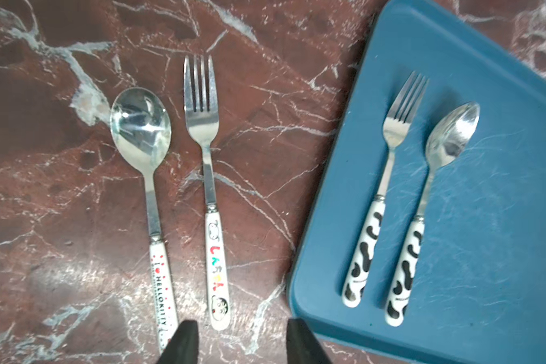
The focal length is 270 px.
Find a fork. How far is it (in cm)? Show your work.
Position in the image: (403, 110)
Edge pixels: (343, 303), (415, 72)
Apparent size = sqrt((415 - 343)^2 + (303 - 72)^2) = 242 px
Physical size ≈ 18.2 cm
Depth = focal length * physical size / apparent size = 270 * 18.2 / 242 = 20.3 cm
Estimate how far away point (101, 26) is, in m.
0.177
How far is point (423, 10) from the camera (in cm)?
22.7
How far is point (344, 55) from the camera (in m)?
0.220
